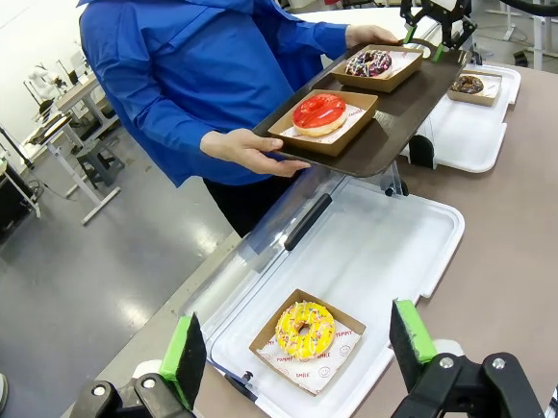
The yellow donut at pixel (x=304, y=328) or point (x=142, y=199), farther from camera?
My answer is point (x=142, y=199).
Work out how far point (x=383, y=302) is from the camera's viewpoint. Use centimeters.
Looks like 52.8 cm.
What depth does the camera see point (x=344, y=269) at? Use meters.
About 0.596 m from the camera.
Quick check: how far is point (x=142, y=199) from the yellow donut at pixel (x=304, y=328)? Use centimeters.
Estimated: 258.5 cm.
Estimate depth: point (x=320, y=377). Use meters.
It's roughly 0.473 m from the lens.
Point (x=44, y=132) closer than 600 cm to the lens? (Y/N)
Y
